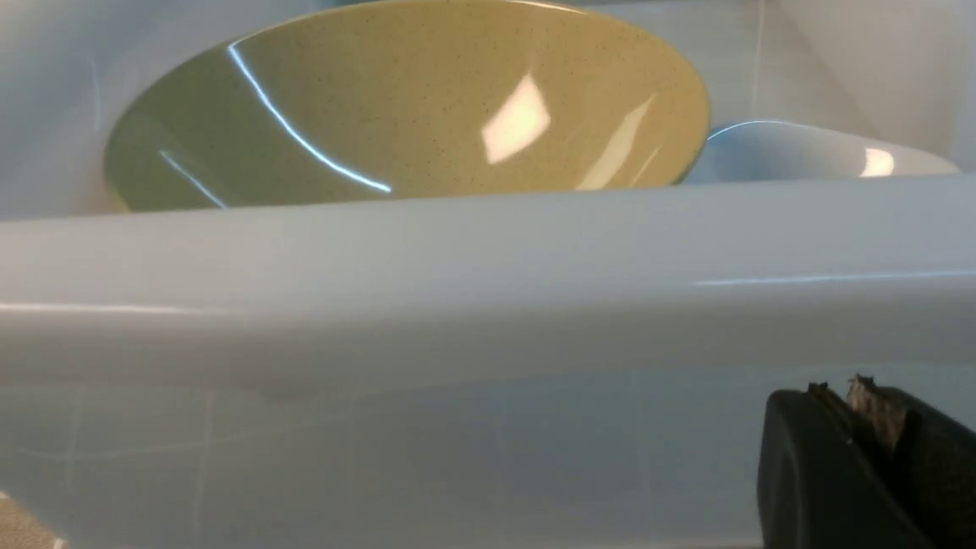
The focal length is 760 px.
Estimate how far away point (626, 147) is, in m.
0.331
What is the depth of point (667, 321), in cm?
12.7
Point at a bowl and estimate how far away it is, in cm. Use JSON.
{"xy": [406, 101], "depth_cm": 38.4}
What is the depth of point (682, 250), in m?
0.130
